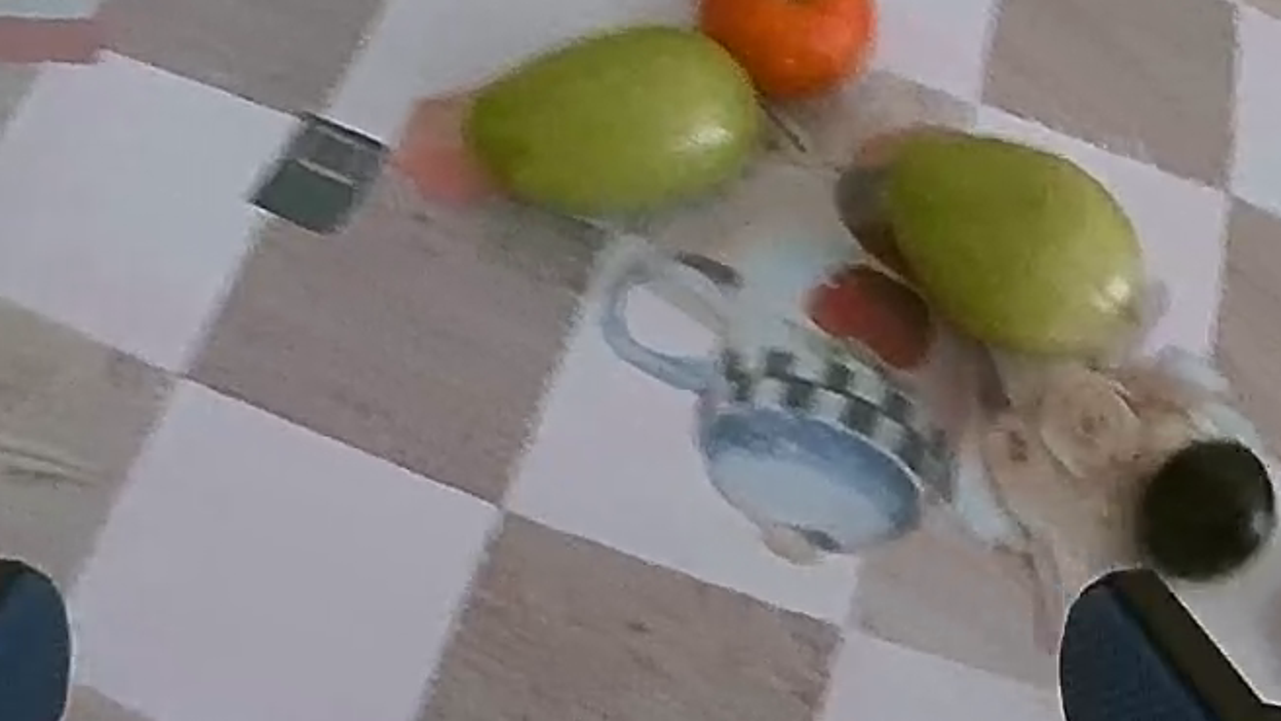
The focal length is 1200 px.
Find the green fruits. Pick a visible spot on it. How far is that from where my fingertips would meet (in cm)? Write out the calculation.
Where the fingertips would meet: pixel (550, 532), depth ≈ 13.1 cm
Green fruits: pixel (613, 115), depth ≈ 22.2 cm
Forward = object depth - fingertip depth = 22.2 - 13.1 = 9.1 cm
Right of the fingertips ≈ 1.2 cm
Down from the fingertips ≈ -5.4 cm
Straight-line distance = sqrt(forward^2 + right^2 + down^2) = sqrt(9.1^2 + 1.2^2 + (-5.4)^2) = 10.6 cm
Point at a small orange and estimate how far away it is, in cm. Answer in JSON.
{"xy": [786, 10], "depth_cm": 24.1}
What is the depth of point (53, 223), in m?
0.240
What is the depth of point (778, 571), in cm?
21.3
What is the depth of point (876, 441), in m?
0.226
